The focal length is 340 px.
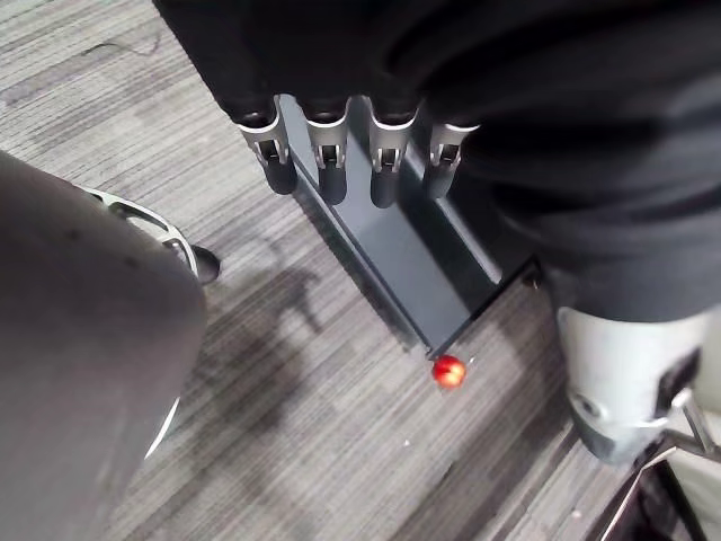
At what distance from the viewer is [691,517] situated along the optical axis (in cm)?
95.7

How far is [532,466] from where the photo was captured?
0.766 metres

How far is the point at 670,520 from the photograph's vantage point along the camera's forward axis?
0.935m

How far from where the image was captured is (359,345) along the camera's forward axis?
633mm

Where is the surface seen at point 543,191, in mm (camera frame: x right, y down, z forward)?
(36, -19, 73)

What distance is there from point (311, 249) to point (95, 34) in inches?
17.58

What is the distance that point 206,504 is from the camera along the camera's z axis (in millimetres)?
539

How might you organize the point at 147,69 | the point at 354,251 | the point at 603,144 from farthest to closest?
the point at 147,69, the point at 354,251, the point at 603,144

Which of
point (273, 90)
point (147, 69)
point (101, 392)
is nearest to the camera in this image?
point (273, 90)

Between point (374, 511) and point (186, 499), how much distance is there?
12.64 inches

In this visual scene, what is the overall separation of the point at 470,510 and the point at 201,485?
20.45 inches

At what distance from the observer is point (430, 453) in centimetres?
67.8

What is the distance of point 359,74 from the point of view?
0.249 ft

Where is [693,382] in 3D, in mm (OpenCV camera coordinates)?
(103, 33, 110)

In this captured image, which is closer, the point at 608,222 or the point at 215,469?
the point at 608,222

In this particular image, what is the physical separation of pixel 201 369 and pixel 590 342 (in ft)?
1.853

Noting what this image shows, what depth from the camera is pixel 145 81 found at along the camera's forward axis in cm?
52.7

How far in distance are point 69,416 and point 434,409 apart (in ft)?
2.094

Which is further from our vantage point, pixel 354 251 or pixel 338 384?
pixel 338 384

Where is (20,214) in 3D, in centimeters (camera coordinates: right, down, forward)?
(-12.7, -2.4, 12.3)

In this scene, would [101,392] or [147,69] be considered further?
[147,69]

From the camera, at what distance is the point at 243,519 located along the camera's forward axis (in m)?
0.557

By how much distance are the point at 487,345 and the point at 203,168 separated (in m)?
0.632
